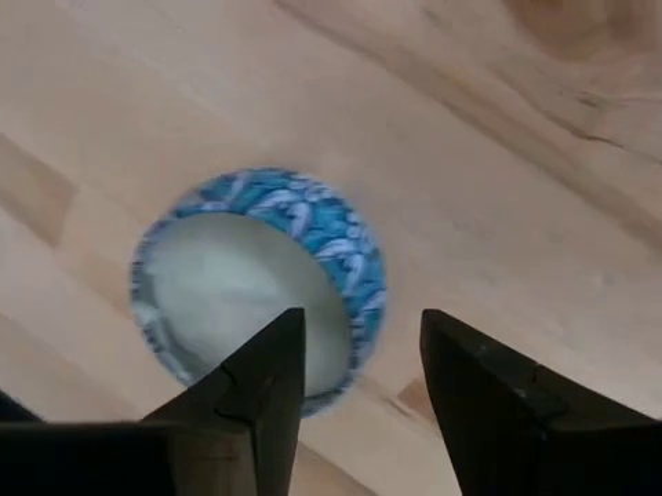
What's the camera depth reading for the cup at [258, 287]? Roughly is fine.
Roughly 10 cm
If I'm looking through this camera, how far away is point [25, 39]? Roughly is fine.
Roughly 13 cm
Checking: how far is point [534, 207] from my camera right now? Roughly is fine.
Roughly 11 cm
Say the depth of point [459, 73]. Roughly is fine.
Roughly 10 cm
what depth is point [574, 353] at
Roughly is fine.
Roughly 12 cm
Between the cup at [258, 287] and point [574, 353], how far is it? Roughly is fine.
Roughly 9 cm
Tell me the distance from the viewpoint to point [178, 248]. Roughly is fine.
Roughly 10 cm
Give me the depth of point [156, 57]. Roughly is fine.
Roughly 12 cm
